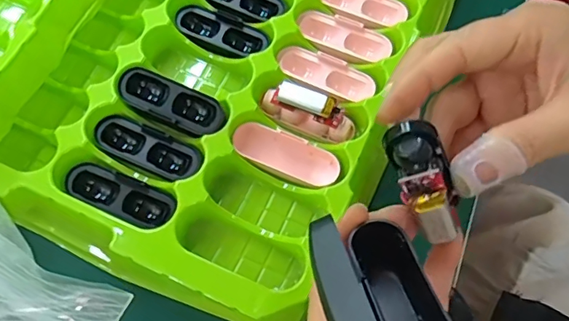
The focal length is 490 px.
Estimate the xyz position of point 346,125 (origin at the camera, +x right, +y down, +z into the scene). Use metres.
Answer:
(0.037, -0.021, 0.298)

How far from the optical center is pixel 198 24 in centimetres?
33.0

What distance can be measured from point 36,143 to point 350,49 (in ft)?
0.669

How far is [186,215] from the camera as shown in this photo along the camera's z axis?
26.5 cm

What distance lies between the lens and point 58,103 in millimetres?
310

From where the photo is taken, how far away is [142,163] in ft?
0.932

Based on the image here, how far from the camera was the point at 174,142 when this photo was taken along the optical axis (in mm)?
293

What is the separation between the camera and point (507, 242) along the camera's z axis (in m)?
0.428

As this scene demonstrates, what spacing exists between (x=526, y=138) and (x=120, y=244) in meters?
0.196

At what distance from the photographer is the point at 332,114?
294 mm

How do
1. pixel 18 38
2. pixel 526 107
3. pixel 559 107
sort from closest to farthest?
pixel 559 107 → pixel 526 107 → pixel 18 38

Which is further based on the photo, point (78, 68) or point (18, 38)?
point (78, 68)

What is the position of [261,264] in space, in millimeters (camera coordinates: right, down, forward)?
(-13, 59, 279)

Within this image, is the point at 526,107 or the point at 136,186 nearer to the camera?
the point at 526,107

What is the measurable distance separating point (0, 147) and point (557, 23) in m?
0.294

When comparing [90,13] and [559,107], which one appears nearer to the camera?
[559,107]

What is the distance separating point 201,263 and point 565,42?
0.631 feet

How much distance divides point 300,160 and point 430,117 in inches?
3.63

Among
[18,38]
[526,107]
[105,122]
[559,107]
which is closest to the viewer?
[559,107]

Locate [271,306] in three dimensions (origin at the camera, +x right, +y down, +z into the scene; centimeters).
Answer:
(-0.6, 7.3, 24.8)

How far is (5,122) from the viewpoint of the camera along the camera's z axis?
272 mm

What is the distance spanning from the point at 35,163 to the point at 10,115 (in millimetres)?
33

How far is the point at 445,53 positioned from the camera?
0.199 metres
